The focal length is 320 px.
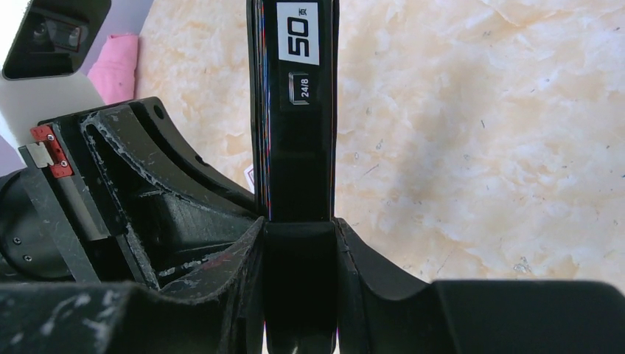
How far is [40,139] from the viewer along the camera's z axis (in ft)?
0.382

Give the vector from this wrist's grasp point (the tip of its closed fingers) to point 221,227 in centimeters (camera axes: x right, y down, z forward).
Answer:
(-3.7, 0.1, -0.5)

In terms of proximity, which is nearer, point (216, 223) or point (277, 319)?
point (277, 319)

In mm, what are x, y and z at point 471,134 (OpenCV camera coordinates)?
(137, -38, 273)

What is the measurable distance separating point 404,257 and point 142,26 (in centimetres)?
59.9

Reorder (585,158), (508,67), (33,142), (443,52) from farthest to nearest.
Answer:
(443,52), (508,67), (585,158), (33,142)

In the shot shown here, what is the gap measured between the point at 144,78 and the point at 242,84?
225 millimetres

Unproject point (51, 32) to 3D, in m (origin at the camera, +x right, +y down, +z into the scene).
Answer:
(-0.102, -0.057, 0.123)

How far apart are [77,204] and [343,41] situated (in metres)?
0.308

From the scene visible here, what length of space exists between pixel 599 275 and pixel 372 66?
0.254 metres

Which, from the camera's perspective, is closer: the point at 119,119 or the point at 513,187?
the point at 119,119

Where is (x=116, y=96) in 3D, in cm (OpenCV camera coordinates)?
(-31.1, -13.2, 50.1)

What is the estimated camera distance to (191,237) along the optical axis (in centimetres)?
14.6

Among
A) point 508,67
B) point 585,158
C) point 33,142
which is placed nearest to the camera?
point 33,142

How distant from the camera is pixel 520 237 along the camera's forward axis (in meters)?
0.245

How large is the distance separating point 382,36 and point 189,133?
0.947ft

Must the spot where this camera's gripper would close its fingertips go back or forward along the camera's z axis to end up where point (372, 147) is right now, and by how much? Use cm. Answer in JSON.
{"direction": "forward", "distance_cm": 16.7}

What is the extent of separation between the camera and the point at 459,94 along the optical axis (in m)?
0.284

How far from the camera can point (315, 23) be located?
11.3 cm

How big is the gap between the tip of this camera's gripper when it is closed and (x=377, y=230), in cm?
16.6

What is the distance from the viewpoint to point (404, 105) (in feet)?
1.006

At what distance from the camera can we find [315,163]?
12.1 cm

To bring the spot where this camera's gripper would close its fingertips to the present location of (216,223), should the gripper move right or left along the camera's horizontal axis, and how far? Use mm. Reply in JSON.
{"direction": "left", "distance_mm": 39}

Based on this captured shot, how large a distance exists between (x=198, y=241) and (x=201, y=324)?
0.329 ft

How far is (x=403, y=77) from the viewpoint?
31.2cm

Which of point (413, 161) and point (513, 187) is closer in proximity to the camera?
point (513, 187)

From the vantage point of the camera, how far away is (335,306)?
12.0 cm
